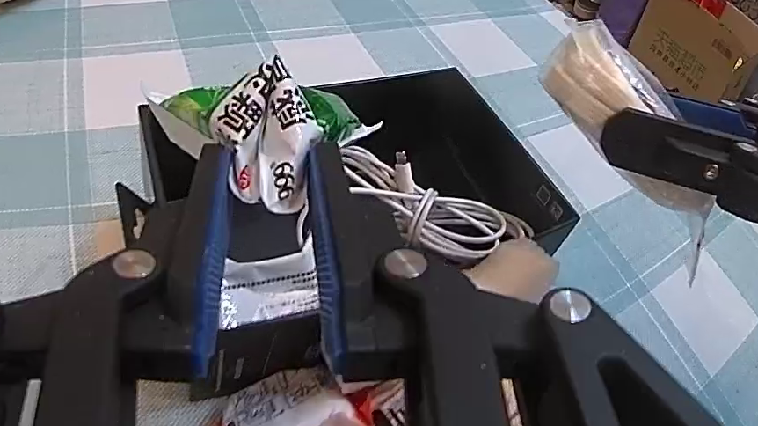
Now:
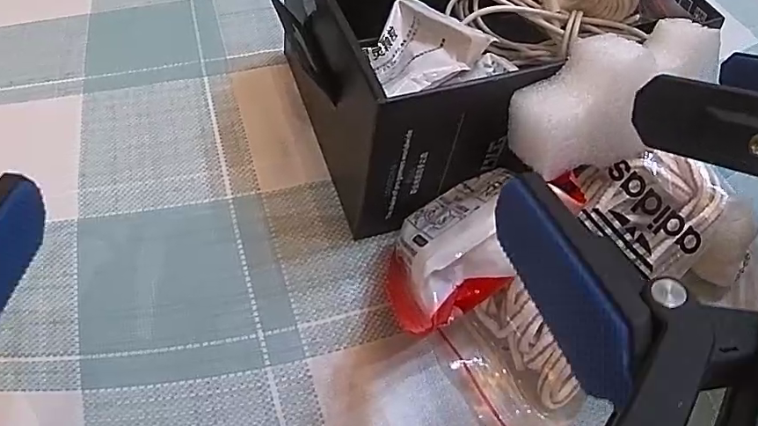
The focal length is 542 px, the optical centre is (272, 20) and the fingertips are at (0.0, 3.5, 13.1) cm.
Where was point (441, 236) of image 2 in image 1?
out of view
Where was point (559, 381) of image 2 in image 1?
out of view
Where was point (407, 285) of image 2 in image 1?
out of view
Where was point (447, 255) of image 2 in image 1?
out of view
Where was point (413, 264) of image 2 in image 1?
out of view
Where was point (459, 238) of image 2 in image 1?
out of view
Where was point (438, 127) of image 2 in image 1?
[252, 342]
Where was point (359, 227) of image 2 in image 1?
[193, 393]
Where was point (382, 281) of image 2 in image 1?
out of view
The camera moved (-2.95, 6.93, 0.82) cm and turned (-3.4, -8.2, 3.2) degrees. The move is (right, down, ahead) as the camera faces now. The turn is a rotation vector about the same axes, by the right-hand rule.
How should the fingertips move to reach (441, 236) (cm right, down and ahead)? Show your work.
Same point in image 1: out of view, so can't triangulate
Depth ≈ 14.7 cm
Right of the camera ≈ 5.0 cm
Down from the camera ≈ 6.4 cm
From the fingertips = (right, down, depth) − fingertips = (5.0, 6.4, 14.7) − (0.0, 3.5, 13.1) = (5.0, 2.9, 1.6) cm
If I closed now, would that point be between the fingertips? no
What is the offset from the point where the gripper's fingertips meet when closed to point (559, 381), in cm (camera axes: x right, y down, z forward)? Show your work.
Same point in image 1: out of view, so can't triangulate
Depth ≈ 12.4 cm
Right of the camera ≈ 9.0 cm
Down from the camera ≈ 11.3 cm
From the fingertips = (right, down, depth) − fingertips = (9.0, 11.3, 12.4) − (0.0, 3.5, 13.1) = (9.0, 7.8, -0.7) cm
If I closed now, would that point be between the fingertips? no
